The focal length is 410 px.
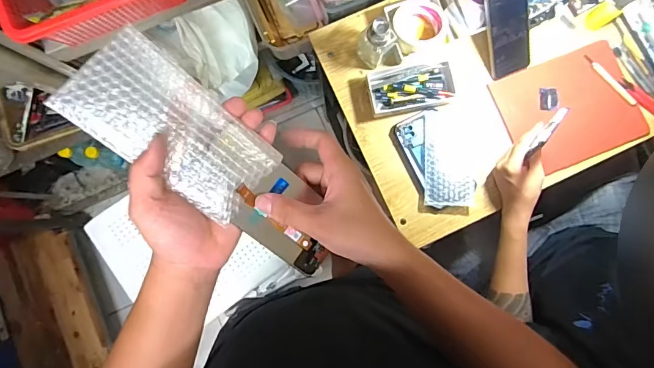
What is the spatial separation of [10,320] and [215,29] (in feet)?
3.78

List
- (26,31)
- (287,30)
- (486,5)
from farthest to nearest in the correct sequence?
(287,30)
(486,5)
(26,31)

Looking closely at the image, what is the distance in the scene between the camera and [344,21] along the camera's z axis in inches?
30.33

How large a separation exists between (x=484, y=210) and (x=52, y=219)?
1268 mm

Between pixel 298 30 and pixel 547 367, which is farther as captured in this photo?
pixel 298 30

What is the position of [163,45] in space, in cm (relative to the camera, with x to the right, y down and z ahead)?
(-32.4, -27.8, 83.3)

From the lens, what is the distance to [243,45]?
33.66 inches

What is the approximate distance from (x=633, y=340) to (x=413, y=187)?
1.256 ft

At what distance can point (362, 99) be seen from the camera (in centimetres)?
76.3

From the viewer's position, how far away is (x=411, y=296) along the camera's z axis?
388 millimetres

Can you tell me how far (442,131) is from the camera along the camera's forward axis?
0.74 meters

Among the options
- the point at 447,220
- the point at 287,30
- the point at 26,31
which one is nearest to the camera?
the point at 26,31

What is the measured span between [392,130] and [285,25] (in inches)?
14.72

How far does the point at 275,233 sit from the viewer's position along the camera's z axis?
405mm

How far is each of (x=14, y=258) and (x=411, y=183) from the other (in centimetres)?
128.2

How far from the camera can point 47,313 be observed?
1.33m

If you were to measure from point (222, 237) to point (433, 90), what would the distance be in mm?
492

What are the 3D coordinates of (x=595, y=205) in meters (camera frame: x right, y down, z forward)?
(0.562, 0.045, 0.833)

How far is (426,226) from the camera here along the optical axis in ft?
2.46

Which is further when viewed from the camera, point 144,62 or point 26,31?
point 26,31

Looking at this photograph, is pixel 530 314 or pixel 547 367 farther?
pixel 530 314

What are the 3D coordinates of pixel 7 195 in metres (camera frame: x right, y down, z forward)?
(-0.948, 0.032, 1.299)

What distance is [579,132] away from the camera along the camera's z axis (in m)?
0.74
